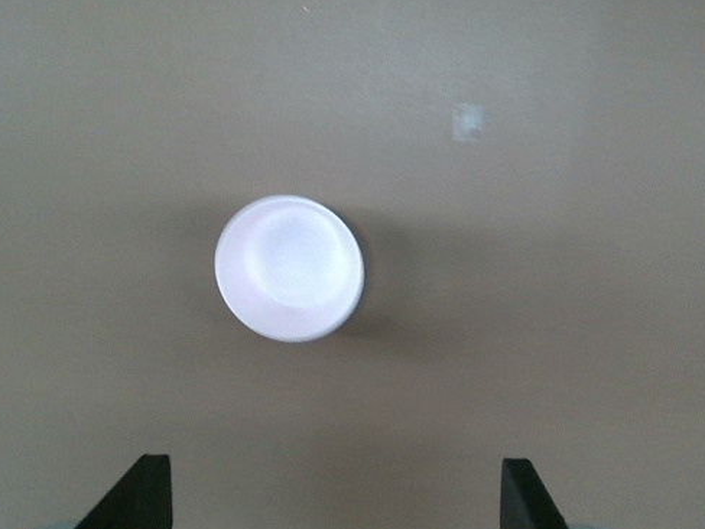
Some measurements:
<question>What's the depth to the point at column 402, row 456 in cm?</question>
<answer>54.4 centimeters.</answer>
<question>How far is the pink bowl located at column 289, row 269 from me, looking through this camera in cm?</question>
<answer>50.6 centimeters.</answer>
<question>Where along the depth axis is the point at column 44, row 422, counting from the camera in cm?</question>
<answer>55.7 centimeters.</answer>
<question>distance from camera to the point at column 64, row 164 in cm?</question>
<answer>49.8 centimeters.</answer>
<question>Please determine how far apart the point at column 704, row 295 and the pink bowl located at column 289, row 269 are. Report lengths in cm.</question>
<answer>37.4 centimeters.</answer>
